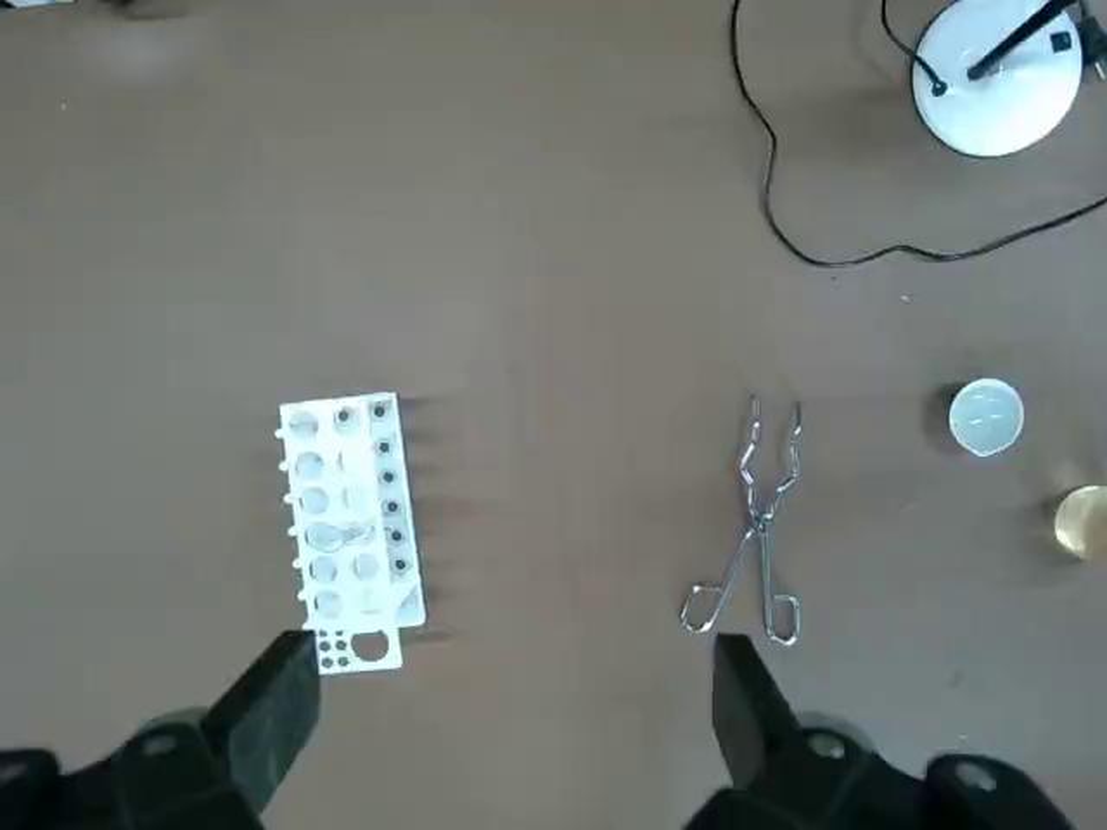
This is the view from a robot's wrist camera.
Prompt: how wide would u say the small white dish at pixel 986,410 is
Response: That'd be about 0.066 meters.

